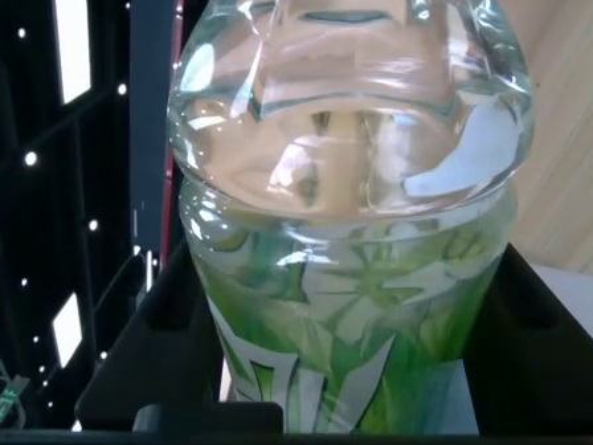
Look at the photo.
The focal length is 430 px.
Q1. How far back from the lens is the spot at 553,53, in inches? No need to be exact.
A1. 12 inches.

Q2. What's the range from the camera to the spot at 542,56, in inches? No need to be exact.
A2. 13 inches.

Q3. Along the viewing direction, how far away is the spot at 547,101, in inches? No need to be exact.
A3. 12 inches.

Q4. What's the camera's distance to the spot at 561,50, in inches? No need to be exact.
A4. 12 inches.

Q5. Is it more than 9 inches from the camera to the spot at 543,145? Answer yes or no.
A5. Yes.

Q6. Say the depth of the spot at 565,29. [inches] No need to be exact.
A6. 12 inches.

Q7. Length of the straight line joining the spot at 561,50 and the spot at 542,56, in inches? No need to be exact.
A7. 1 inch.

